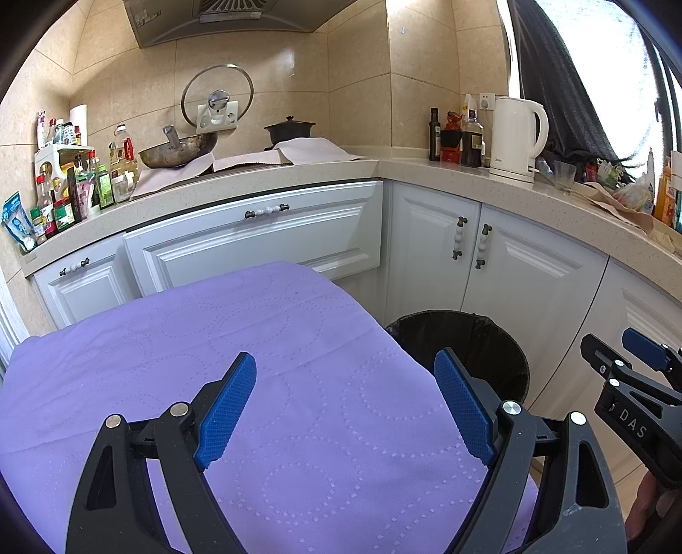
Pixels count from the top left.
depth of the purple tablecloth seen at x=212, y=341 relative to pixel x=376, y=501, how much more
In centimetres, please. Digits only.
16.2
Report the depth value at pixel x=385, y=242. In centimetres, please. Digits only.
90.8
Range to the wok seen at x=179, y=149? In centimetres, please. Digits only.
60.5
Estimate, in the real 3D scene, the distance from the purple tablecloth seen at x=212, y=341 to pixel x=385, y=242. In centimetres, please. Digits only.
71.5
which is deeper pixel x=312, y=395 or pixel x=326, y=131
pixel x=326, y=131
